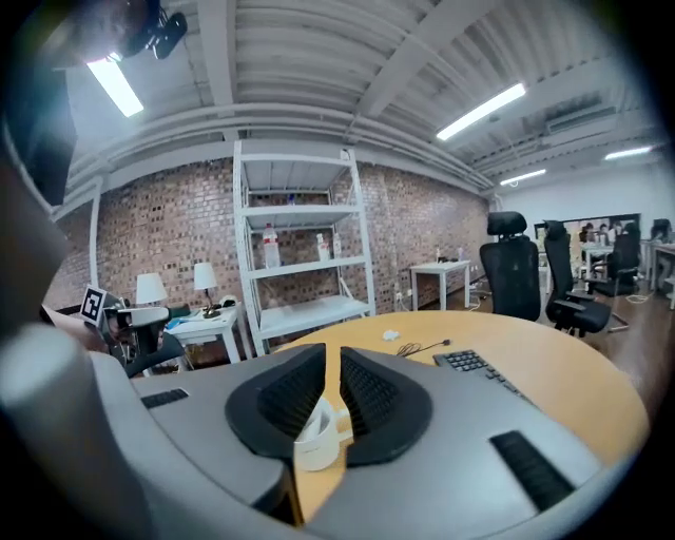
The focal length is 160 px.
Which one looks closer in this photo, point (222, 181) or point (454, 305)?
point (222, 181)

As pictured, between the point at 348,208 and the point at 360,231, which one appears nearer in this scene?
the point at 348,208

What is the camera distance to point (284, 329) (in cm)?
103.5

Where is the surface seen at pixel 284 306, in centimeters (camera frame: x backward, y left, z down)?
(-161.8, 53.4, 40.0)

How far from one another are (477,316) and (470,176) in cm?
376.2

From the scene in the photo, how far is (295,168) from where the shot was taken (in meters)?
1.180

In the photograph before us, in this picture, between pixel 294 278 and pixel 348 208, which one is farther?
pixel 294 278

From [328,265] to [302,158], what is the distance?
0.841 metres

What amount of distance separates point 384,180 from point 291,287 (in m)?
1.952

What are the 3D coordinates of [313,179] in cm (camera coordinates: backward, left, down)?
(-145.2, 20.9, -87.7)

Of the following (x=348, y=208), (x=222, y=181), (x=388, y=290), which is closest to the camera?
(x=348, y=208)

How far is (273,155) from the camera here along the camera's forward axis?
98.1cm

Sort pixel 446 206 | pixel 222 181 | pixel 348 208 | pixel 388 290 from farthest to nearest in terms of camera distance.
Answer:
pixel 446 206 → pixel 388 290 → pixel 222 181 → pixel 348 208

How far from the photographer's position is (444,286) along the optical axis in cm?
181.0

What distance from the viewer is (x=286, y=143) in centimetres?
160.3

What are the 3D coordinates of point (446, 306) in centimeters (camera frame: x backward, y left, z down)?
(-223.6, -180.0, 61.1)

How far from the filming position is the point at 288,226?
5.238ft

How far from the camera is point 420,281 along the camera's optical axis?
7.758ft

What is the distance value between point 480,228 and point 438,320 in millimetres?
4446

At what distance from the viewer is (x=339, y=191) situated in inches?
73.61

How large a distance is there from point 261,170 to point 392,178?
1.906m

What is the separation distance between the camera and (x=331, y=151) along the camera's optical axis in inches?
70.85

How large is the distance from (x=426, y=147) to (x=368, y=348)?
2.746 meters
